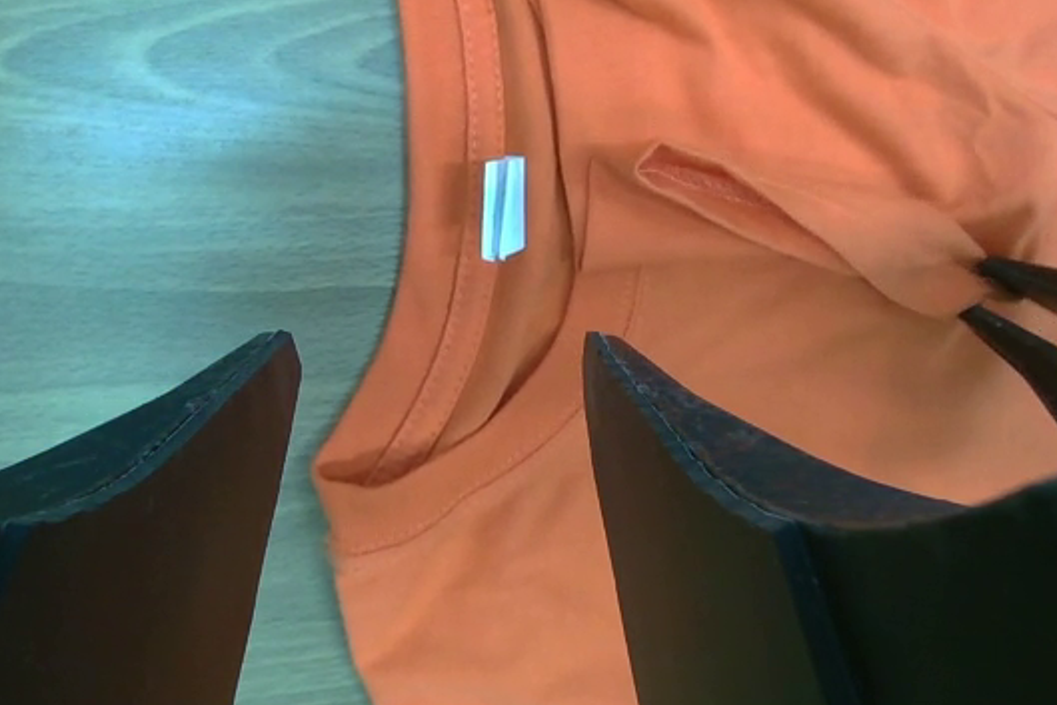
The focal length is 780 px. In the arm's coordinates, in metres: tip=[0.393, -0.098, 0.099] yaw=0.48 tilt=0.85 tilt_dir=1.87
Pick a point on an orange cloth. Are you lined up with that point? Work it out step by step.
Orange cloth: pixel (780, 56)
Going straight down, the gripper lands at: (393, 301)
Error right in the image ≈ 0.117 m
Error up in the image ≈ 0.073 m
Image right, in the arm's axes = (cos(yaw), sin(yaw)) = (cos(0.48), sin(0.48)) = (0.887, 0.462)
Image up, in the arm's axes = (-sin(yaw), cos(yaw)) = (-0.462, 0.887)
Move = error right × image right + error up × image up = 0.117 × (0.887, 0.462) + 0.073 × (-0.462, 0.887) = (0.070, 0.119) m
Target = tip + move = (0.393, -0.098) + (0.070, 0.119) = (0.463, 0.021) m
Distance to move = √(0.070² + 0.119²) = 0.138 m
Lined up (within 0.02 m)? 0.138 ≥ 0.02, so no
